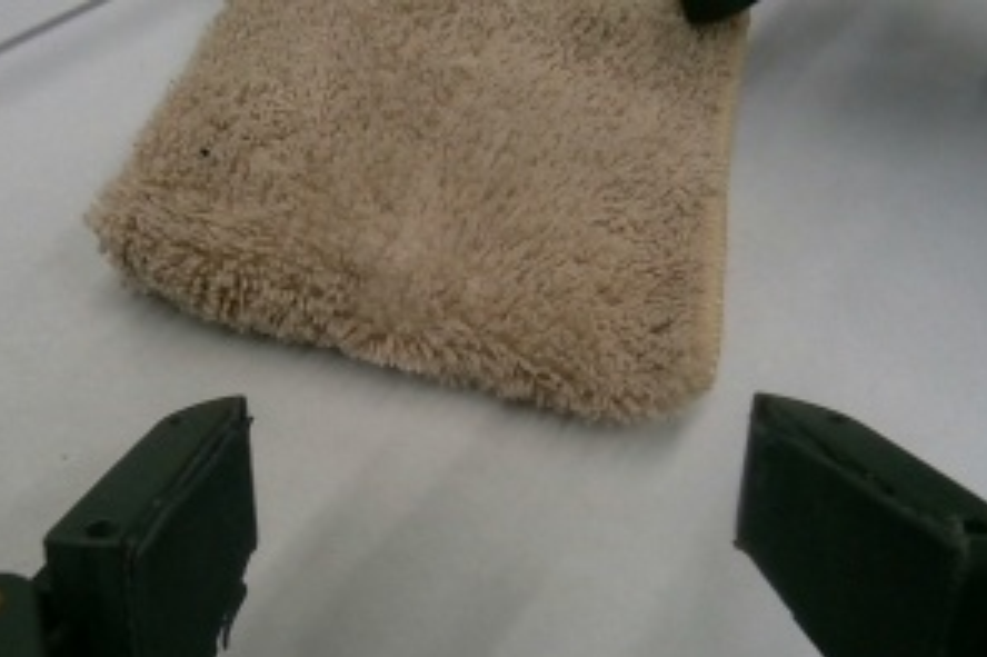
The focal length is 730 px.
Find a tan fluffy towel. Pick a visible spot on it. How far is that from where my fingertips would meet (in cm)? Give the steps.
Where the fingertips would meet: at (486, 448), depth ≈ 11.4 cm
Tan fluffy towel: at (415, 191), depth ≈ 15.6 cm
Ahead = object depth − fingertip depth = 15.6 − 11.4 = 4.2 cm
Right of the fingertips ≈ -1.2 cm
Down from the fingertips ≈ -5.3 cm
Straight-line distance = √(ahead² + right² + down²) = √(4.2² + (-1.2)² + (-5.3)²) = 6.9 cm
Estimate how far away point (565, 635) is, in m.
0.130
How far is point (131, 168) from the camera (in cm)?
14.7
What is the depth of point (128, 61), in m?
0.189
